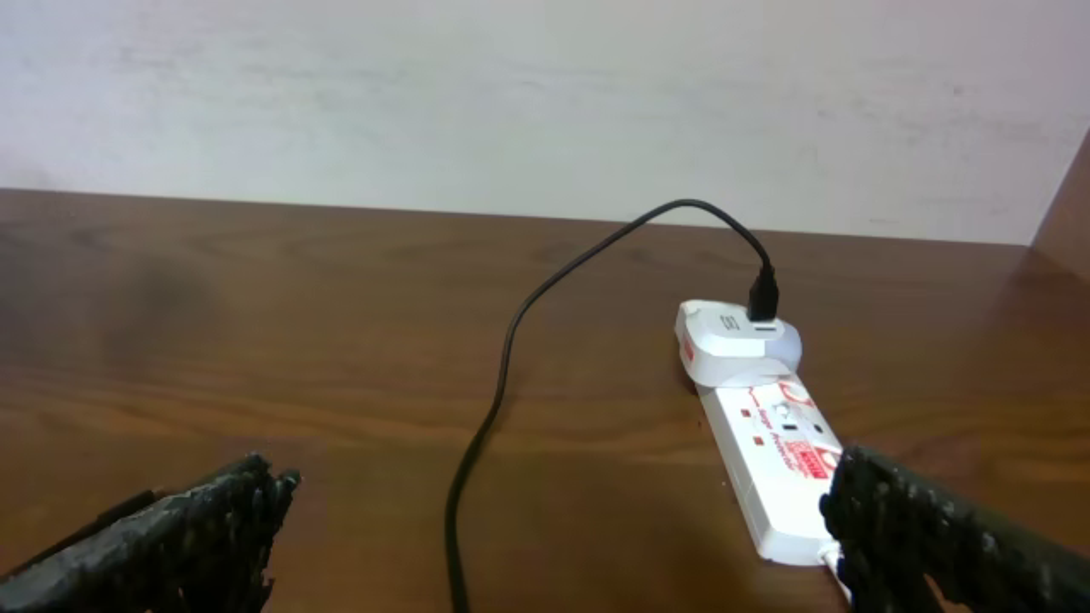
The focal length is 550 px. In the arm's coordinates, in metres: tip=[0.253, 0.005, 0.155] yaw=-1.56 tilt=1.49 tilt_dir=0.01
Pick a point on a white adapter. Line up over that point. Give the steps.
White adapter: pixel (724, 332)
Where the gripper would land: below the image
Error right in the image: about 0.115 m
Error up in the image: about 0.222 m
Image right, in the arm's axes = (cos(yaw), sin(yaw)) = (cos(-1.56), sin(-1.56)) = (0.011, -1.000)
Image up, in the arm's axes = (-sin(yaw), cos(yaw)) = (1.000, 0.011)
Move = error right * image right + error up * image up = 0.115 * (0.011, -1.000) + 0.222 * (1.000, 0.011) = (0.223, -0.113) m
Goal = tip + move = (0.253, 0.005) + (0.223, -0.113) = (0.476, -0.108) m
Length of the move = sqrt(0.223^2 + (-0.113)^2) = 0.250 m
Lined up already (within 0.02 m)? 0.250 >= 0.02, so no
